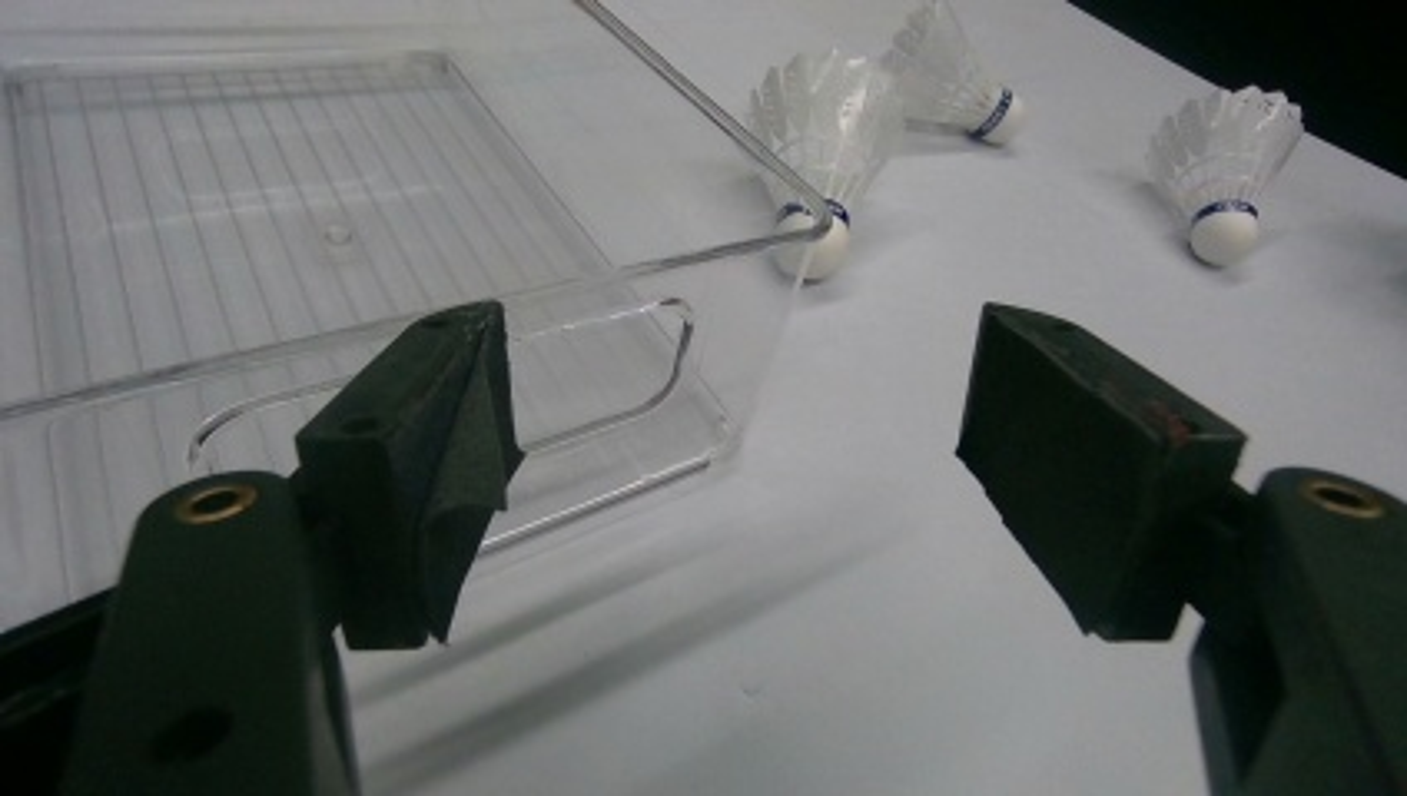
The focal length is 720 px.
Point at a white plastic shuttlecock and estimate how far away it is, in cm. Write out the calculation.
Location: (1222, 140)
Opposite edges: (1152, 139), (1262, 186)
Size in pixels = sqrt((1262 - 1152)^2 + (186 - 139)^2) = 120 px
Actual size: about 5.5 cm
Depth = focal length * actual size / size in pixels = 720 * 5.5 / 120 = 33.0 cm
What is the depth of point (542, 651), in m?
0.154
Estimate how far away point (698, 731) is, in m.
0.149
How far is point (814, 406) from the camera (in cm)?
22.2
